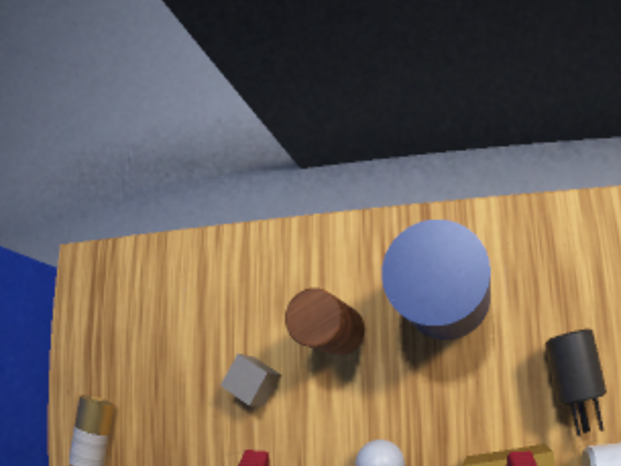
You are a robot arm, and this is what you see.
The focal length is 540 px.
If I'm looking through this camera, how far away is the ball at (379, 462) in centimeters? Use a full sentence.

Looking through the camera, the ball at (379, 462) is about 26.8 cm away.

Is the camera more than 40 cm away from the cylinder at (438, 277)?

no

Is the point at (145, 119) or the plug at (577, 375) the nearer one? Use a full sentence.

In the depth comparison of the point at (145, 119) and the plug at (577, 375), the closer one is the plug at (577, 375).

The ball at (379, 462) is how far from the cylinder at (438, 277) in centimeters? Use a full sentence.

The actual distance between the cylinder at (438, 277) and the ball at (379, 462) is close to 10.6 cm.

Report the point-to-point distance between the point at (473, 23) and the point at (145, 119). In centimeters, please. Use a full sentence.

As the crow flies, the point at (473, 23) to the point at (145, 119) is 89.0 cm.

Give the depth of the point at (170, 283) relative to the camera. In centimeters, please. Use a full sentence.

Measured from the camera, the point at (170, 283) is 37.6 cm away.

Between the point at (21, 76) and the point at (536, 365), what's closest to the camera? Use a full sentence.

Looking at the point at (21, 76) and the point at (536, 365), what sits nearer the lens is the point at (536, 365).

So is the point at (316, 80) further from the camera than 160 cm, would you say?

no

